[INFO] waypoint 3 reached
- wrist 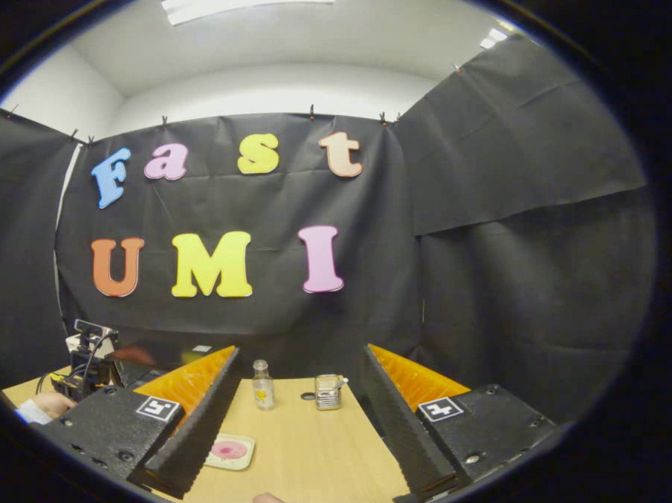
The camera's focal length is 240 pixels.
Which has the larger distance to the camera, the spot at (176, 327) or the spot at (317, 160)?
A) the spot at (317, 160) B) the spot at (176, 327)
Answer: A
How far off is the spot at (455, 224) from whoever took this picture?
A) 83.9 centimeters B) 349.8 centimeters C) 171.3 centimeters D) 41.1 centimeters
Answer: A
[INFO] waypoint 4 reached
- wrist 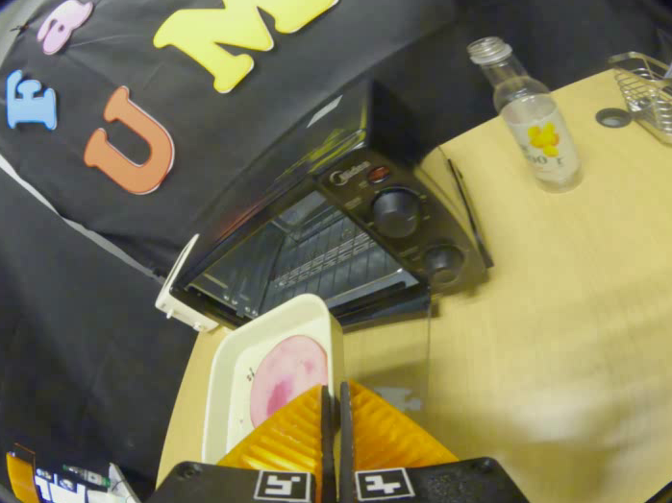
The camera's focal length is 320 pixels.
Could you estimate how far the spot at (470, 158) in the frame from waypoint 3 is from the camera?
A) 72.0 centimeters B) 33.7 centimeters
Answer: A
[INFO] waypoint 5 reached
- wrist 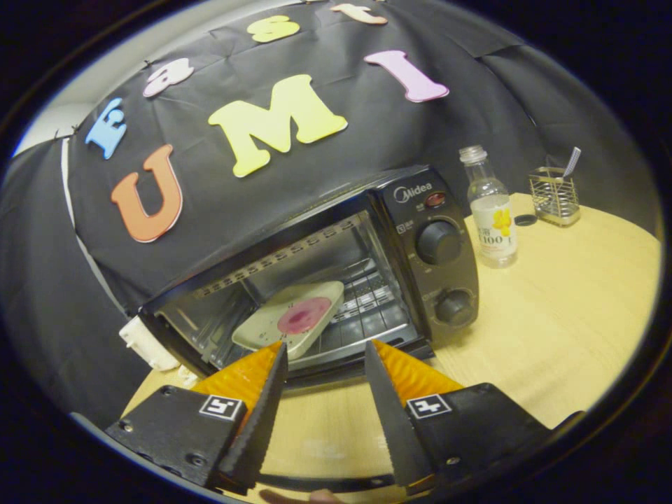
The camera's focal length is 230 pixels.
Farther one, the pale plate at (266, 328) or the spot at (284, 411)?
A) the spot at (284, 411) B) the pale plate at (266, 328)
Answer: B
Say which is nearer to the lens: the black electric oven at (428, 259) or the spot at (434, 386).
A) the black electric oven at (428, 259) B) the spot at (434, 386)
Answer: B
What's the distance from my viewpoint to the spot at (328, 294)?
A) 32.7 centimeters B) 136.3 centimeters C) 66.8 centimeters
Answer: A
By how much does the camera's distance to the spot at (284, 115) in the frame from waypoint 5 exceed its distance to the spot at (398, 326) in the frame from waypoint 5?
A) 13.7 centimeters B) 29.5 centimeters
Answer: B
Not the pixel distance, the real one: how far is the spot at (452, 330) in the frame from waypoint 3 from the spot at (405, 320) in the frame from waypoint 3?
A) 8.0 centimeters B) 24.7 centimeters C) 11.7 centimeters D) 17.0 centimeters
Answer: B
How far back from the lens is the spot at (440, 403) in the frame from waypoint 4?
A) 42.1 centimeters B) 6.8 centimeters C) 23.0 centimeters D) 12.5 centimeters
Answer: C
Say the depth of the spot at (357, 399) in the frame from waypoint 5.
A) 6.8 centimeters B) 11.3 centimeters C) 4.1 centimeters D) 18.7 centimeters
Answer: D
